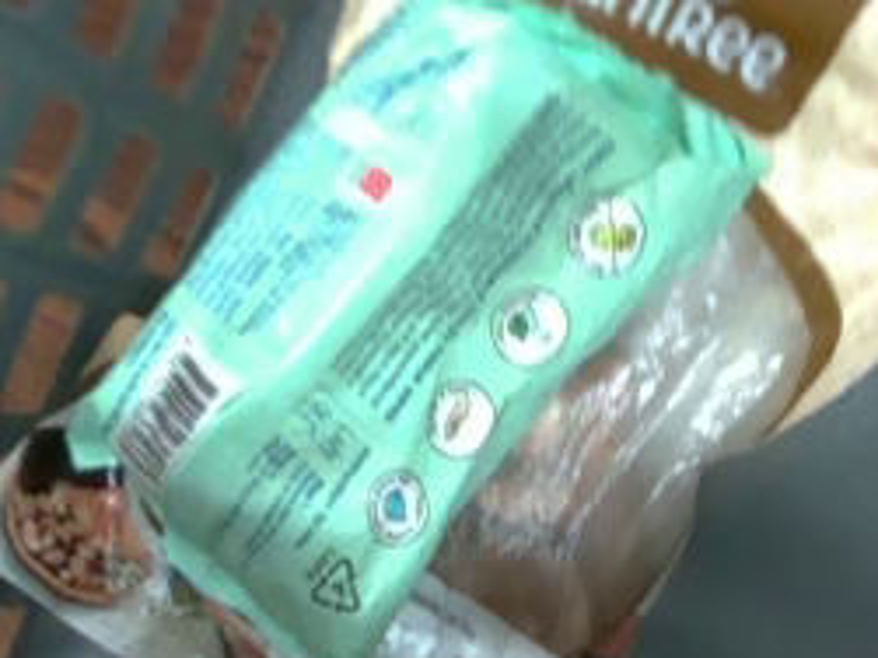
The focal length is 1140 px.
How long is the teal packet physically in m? 0.126 m.
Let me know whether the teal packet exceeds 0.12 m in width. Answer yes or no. no
